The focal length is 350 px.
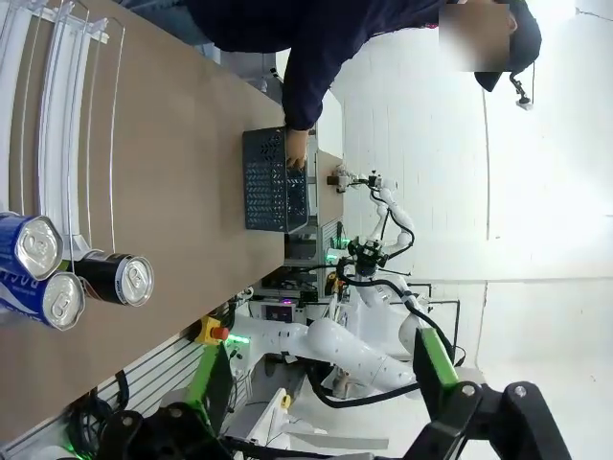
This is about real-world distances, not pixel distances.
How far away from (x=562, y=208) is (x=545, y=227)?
406mm

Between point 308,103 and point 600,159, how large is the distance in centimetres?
538.7

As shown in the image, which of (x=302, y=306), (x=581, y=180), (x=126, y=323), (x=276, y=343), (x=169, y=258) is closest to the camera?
(x=126, y=323)

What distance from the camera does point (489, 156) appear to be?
430.6cm

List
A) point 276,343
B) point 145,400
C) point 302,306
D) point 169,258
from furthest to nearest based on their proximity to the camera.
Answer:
point 302,306 → point 276,343 → point 145,400 → point 169,258

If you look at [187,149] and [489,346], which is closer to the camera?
[187,149]

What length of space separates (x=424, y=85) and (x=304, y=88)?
4388mm

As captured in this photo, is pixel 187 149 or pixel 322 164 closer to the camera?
pixel 187 149

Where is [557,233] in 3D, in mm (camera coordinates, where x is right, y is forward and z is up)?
(3648, 4153, 32)

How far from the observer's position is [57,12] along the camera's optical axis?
30.6 cm

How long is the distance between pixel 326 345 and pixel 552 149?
15.883ft

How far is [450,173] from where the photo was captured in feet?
14.735

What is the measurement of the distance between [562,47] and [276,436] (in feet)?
19.395

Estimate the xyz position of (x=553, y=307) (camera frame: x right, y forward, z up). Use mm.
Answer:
(3725, 4279, -1084)

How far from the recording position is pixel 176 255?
64.8 centimetres

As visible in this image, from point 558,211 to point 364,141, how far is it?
306.1 cm

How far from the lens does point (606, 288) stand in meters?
3.970

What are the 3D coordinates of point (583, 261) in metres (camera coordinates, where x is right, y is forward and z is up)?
(4.166, 4.064, -0.385)

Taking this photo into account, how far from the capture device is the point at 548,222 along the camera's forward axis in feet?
13.713

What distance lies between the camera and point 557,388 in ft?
12.391

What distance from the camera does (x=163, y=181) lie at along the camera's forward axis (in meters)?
0.599

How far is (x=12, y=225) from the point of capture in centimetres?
20.6

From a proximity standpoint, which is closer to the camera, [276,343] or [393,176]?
[276,343]
